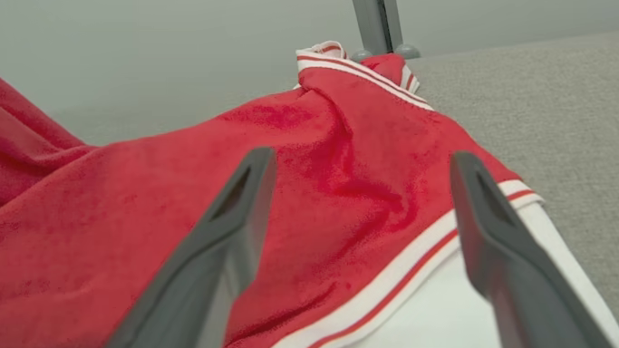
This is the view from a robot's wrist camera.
> How much distance separates the camera from point x=289, y=209?
Options: 0.208 m | 0.104 m
0.208 m
> How much distance separates the camera from point x=165, y=1?
Options: 0.495 m | 0.722 m
0.722 m
> How much distance separates the camera from point x=289, y=302?
Options: 0.193 m | 0.128 m
0.193 m
> How much distance separates the camera from point x=505, y=85?
Options: 0.309 m | 0.210 m | 0.142 m
0.309 m
